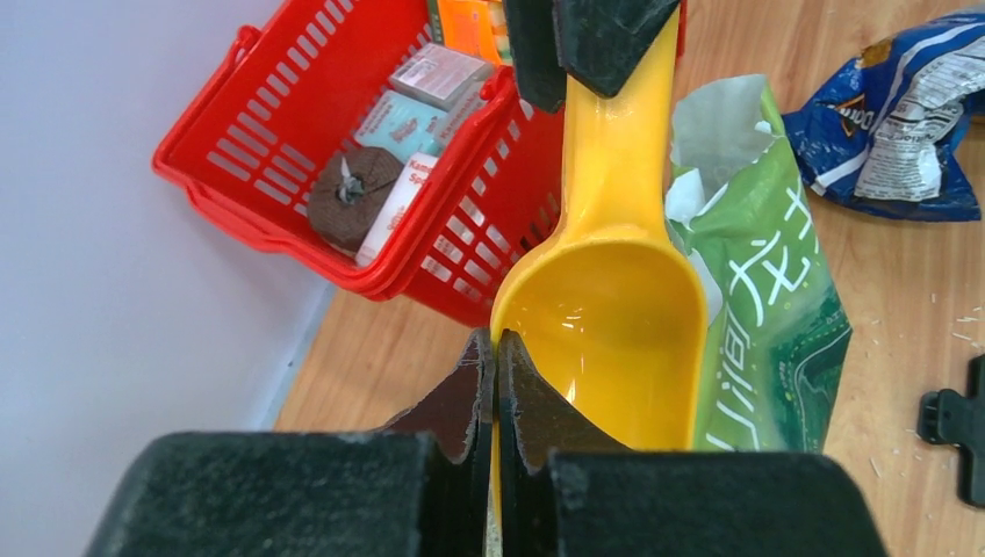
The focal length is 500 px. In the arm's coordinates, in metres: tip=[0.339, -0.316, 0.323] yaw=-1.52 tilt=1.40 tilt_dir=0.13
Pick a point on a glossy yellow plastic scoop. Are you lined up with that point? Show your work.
Glossy yellow plastic scoop: pixel (604, 337)
Spot straight below the gripper: (665, 474)
Gap right in the picture ~ 0.027 m, ignoring height (the point only appears left of the landing spot because of the viewpoint)
Gap up in the picture ~ 0.005 m
Picture right, in the arm's axes = (cos(yaw), sin(yaw)) = (cos(-1.52), sin(-1.52)) = (0.051, -0.999)
Picture up, in the arm's axes = (-sin(yaw), cos(yaw)) = (0.999, 0.051)
Move = gap right * picture right + gap up * picture up = 0.027 * (0.051, -0.999) + 0.005 * (0.999, 0.051) = (0.006, -0.027) m
Target = tip + move = (0.339, -0.316) + (0.006, -0.027) = (0.345, -0.343) m
Length of the move = sqrt(0.006**2 + (-0.027)**2) = 0.028 m
Lined up (within 0.02 m)? 0.028 >= 0.02, so no
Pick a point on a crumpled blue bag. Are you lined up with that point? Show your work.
Crumpled blue bag: pixel (893, 128)
Spot straight below the gripper: (665, 474)
Gap right in the picture ~ 0.200 m
Gap up in the picture ~ 0.208 m
Picture right, in the arm's axes = (cos(yaw), sin(yaw)) = (cos(-1.52), sin(-1.52)) = (0.051, -0.999)
Picture up, in the arm's axes = (-sin(yaw), cos(yaw)) = (0.999, 0.051)
Move = gap right * picture right + gap up * picture up = 0.200 * (0.051, -0.999) + 0.208 * (0.999, 0.051) = (0.218, -0.189) m
Target = tip + move = (0.339, -0.316) + (0.218, -0.189) = (0.557, -0.505) m
Length of the move = sqrt(0.218**2 + (-0.189)**2) = 0.289 m
Lined up (within 0.02 m)? 0.289 >= 0.02, so no
